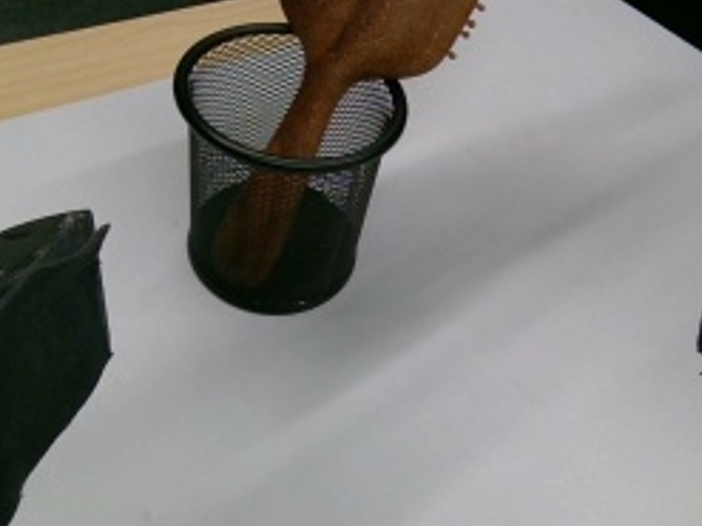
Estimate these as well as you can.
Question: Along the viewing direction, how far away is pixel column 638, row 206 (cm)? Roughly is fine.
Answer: 38 centimeters.

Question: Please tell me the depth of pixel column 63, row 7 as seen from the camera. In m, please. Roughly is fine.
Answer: 1.48 meters.

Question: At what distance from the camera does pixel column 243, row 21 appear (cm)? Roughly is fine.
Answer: 47 centimeters.

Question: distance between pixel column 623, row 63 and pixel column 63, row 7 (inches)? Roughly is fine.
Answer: 56 inches.

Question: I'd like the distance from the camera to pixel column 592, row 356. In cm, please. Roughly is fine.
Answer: 30 centimeters.

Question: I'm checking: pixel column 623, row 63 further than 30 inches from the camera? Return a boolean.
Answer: False

